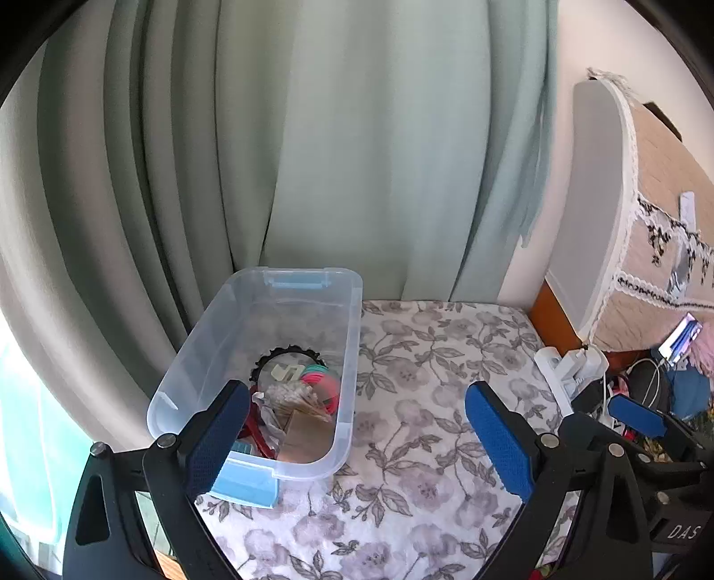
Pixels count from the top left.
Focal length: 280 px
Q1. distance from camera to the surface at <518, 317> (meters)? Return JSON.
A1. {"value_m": 0.552}

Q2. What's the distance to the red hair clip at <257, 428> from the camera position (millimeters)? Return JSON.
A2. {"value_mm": 268}

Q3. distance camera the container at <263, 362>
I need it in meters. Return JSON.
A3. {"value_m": 0.451}

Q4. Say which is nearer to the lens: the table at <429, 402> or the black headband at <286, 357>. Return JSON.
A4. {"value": "table"}

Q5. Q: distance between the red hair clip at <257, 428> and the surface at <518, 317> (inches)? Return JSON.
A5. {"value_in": 22.6}

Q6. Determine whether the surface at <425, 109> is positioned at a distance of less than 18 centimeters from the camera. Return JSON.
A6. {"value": false}

